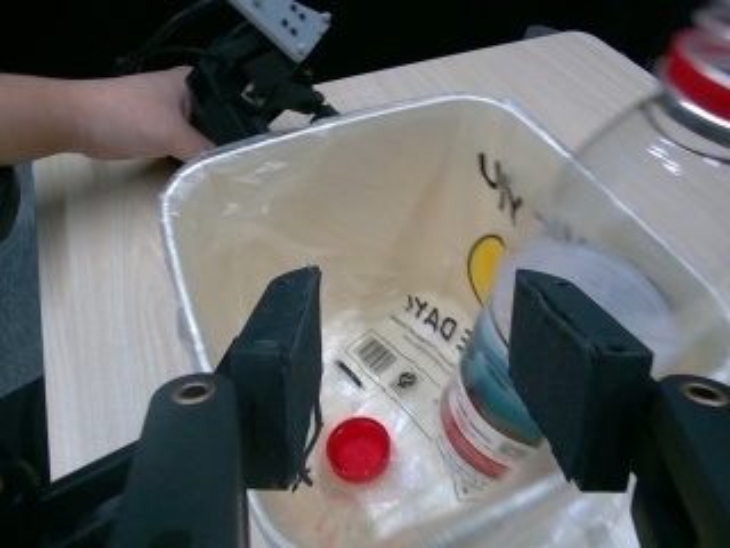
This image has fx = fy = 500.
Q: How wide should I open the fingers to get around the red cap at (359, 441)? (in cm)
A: 3.1 centimeters
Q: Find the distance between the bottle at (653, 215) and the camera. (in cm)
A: 11.4 centimeters
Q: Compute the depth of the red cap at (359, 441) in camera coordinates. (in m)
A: 0.253 meters
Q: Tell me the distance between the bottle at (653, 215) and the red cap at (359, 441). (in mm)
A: 185 millimeters
